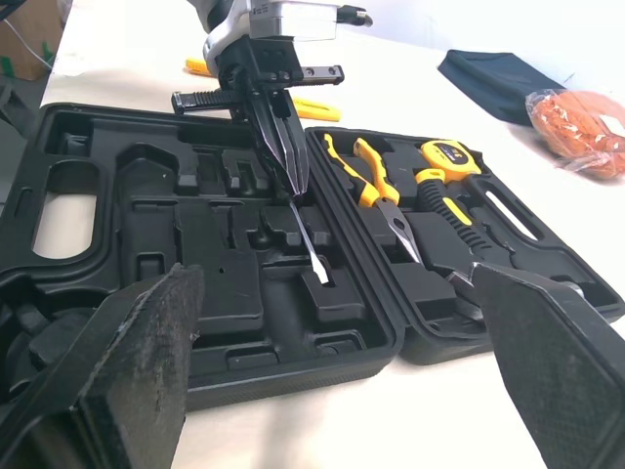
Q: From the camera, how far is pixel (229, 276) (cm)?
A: 20.6 cm
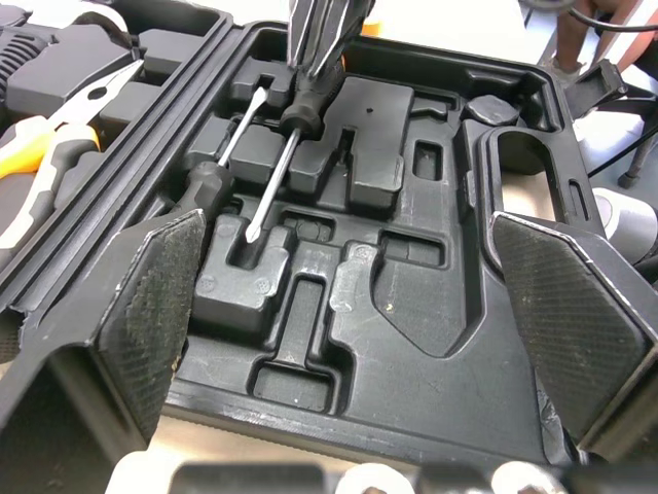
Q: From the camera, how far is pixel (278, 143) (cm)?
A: 18.7 cm
